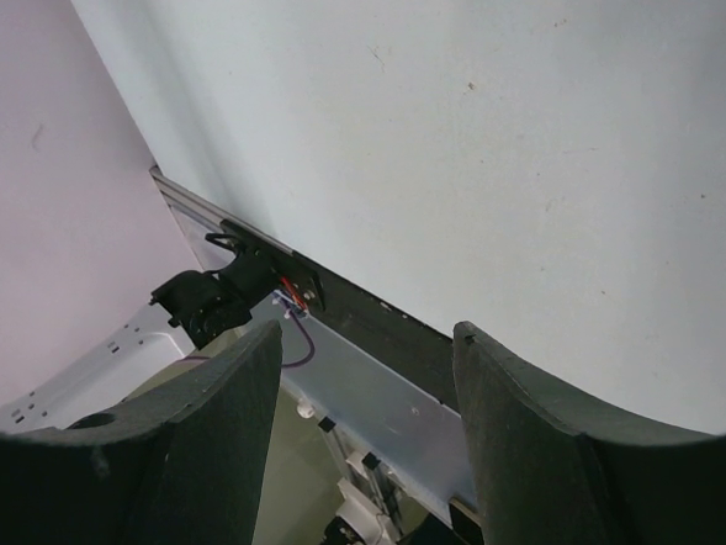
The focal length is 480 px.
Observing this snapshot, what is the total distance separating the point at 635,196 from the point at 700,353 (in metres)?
0.103

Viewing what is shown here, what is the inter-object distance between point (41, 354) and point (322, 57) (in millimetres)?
731

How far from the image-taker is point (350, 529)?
1.137 meters

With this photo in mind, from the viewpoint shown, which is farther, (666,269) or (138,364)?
(138,364)

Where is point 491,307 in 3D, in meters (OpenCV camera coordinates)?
(0.100, 0.027, 0.375)

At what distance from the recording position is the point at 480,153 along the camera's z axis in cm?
28.8

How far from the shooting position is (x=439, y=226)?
14.09 inches

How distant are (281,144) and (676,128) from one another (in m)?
0.326

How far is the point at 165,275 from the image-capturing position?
0.899 m

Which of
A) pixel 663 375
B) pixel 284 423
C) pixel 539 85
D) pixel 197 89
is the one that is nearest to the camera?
pixel 539 85

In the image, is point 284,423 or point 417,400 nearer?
point 417,400

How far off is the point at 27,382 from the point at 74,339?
0.094m

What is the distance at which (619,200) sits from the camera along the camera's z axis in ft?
0.796

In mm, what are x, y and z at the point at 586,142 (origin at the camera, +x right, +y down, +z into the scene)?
(110, -64, 236)

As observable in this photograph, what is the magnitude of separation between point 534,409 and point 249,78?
1.333ft

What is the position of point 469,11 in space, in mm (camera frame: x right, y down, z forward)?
(53, -130, 237)

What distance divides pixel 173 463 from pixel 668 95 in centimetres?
22.5

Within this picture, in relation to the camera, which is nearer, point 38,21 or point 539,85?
point 539,85

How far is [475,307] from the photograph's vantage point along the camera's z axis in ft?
1.279

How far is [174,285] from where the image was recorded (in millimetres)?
574

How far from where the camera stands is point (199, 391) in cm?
8.9

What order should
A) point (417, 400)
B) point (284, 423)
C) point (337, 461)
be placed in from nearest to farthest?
point (417, 400) → point (337, 461) → point (284, 423)

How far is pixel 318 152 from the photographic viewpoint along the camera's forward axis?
1.345 feet
